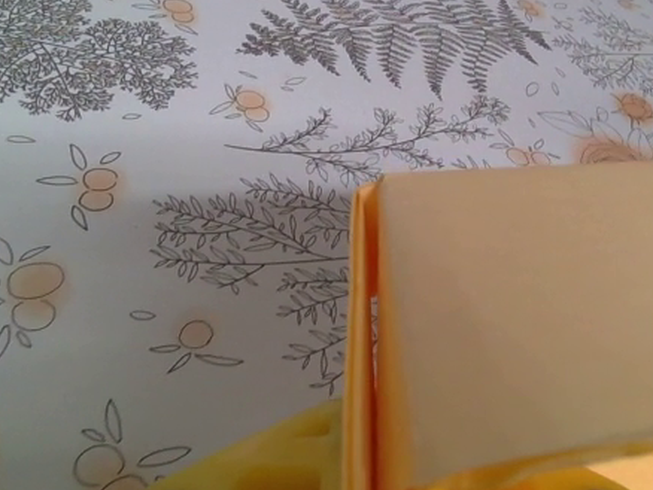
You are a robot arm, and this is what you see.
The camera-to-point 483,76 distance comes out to 25.1 centimeters.
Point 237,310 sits 16.1 centimeters from the camera.
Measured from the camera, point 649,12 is 33.0 centimeters away.
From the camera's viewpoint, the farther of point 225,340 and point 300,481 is point 225,340.
